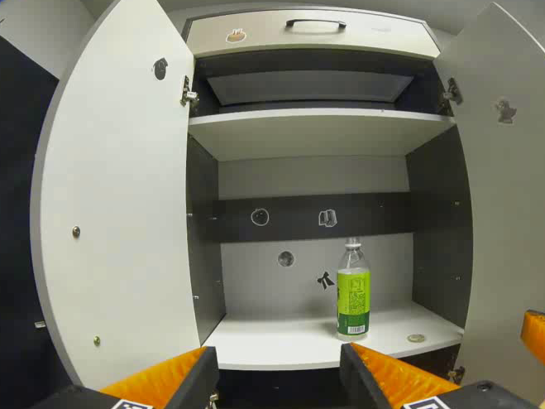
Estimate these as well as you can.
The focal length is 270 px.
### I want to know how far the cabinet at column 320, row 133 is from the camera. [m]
Roughly 0.500 m.

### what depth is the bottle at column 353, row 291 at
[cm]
About 41.7 cm.

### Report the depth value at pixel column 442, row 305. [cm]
Depth: 43.4 cm.

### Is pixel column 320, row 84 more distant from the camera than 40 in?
no

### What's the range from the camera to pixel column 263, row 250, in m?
It's roughly 0.621 m from the lens.

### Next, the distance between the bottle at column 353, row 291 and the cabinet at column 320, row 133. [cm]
roughly 34.2 cm

